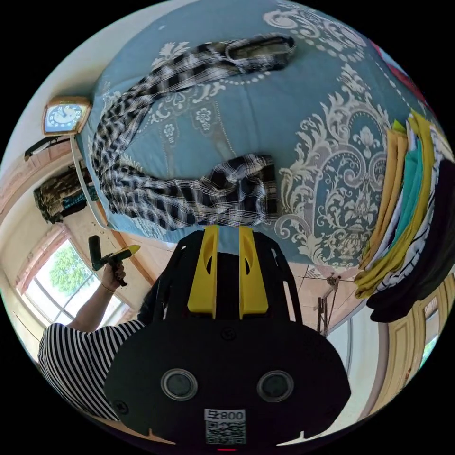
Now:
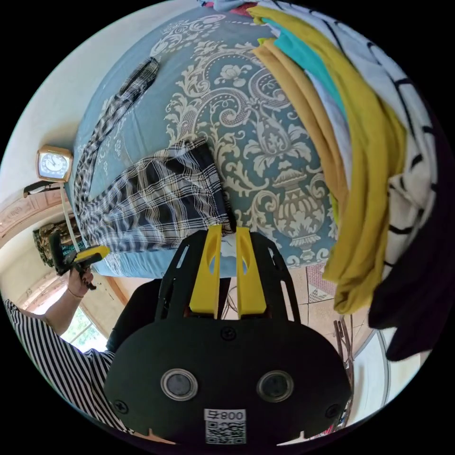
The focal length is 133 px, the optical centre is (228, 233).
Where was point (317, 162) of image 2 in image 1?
[372, 226]
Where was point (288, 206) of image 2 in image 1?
[348, 240]
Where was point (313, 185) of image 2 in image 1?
[363, 235]
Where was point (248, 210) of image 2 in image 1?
[329, 235]
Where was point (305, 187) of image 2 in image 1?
[360, 234]
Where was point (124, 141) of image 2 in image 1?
[220, 117]
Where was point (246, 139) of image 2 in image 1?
[350, 198]
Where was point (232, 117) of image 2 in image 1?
[351, 178]
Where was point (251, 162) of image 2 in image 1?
[345, 212]
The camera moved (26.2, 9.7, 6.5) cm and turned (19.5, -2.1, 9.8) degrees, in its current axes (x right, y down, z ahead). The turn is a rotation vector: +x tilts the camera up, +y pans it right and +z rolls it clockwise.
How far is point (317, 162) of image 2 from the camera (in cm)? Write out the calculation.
In image 1: (372, 226)
Lens distortion: too large to triangulate
Depth ≈ 15.7 cm
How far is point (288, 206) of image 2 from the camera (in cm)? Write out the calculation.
In image 1: (348, 240)
Lens distortion: too large to triangulate
Depth ≈ 19.5 cm
